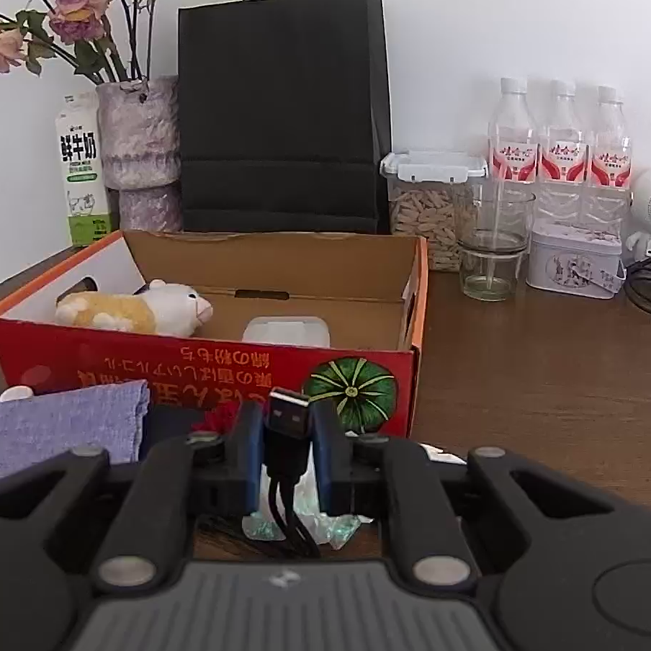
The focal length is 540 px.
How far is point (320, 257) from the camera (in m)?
0.531
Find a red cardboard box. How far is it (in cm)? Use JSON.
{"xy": [212, 371], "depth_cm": 33.6}
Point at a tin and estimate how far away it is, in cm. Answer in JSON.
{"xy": [573, 264], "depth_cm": 51.5}
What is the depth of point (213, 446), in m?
0.098
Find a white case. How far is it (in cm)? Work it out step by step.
Location: (286, 330)
Opposite edges: (245, 328), (329, 332)
Size in the image = √((329 - 245)² + (332 - 328)²) = 84 px
Real size ≈ 6.1 cm
Depth = focal length × real size / size in the image = 540 × 6.1 / 84 = 39.2 cm
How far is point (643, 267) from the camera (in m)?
0.547
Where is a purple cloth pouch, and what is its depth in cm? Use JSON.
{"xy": [47, 433], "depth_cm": 28.9}
